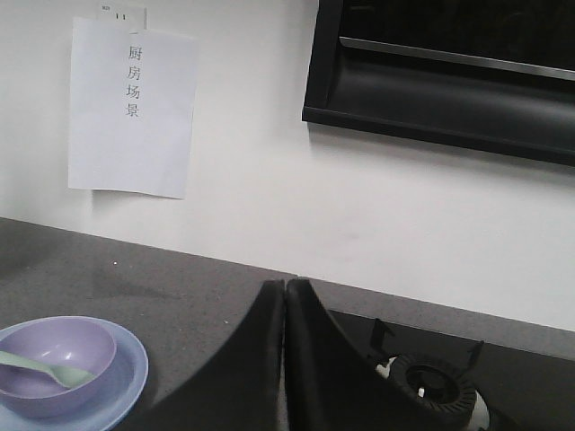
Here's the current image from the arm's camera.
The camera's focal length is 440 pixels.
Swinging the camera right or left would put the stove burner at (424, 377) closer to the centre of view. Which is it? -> Right
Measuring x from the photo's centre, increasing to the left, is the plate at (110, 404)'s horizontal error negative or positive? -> Positive
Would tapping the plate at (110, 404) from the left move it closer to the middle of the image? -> Yes
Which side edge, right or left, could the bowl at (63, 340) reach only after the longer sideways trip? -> Right
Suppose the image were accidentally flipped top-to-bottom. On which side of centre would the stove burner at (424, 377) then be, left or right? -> Right
